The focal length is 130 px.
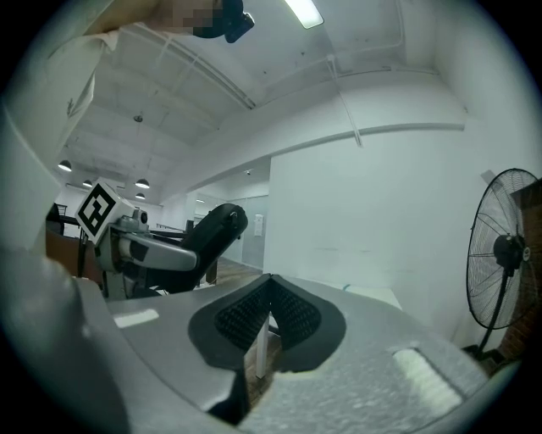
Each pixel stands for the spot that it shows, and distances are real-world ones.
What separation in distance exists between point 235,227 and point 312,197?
1024 mm

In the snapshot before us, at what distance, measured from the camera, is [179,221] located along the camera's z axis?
346.0 cm

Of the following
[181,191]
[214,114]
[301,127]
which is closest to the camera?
[301,127]

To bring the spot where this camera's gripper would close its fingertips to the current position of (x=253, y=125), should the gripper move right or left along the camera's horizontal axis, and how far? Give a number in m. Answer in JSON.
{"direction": "left", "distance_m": 0.270}

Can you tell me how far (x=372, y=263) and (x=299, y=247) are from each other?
0.60 m

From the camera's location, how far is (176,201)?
3.93 m

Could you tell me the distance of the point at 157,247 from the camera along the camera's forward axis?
0.376 ft

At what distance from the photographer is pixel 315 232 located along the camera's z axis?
1043 mm

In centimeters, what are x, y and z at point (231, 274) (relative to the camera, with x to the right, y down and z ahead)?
(-98.0, 144.6, 286.1)

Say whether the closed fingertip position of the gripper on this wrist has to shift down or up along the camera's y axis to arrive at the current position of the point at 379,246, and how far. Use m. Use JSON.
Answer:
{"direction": "down", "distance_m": 0.176}

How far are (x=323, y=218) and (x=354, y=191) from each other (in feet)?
1.07

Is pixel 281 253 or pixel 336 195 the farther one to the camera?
pixel 281 253

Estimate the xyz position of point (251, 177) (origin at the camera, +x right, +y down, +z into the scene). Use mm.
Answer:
(-621, -1092, 3677)

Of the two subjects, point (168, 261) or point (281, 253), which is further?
point (281, 253)

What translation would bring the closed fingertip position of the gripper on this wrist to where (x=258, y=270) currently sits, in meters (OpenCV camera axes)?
(-0.352, 1.455, 3.148)

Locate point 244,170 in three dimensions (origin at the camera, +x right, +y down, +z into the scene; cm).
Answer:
(-42.5, -66.8, 187.7)

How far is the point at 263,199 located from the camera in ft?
11.34

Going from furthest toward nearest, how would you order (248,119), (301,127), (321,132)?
(248,119)
(301,127)
(321,132)

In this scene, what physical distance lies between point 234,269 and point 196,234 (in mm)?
3445

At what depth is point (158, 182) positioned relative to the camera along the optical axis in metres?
4.71

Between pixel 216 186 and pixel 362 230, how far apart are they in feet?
14.11

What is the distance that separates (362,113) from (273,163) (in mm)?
1048

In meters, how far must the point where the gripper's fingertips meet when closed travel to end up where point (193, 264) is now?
0.10

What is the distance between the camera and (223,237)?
167 mm

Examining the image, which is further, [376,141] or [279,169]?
[279,169]

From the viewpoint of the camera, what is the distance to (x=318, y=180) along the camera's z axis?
3.587 feet

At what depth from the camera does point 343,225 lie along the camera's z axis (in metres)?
0.93
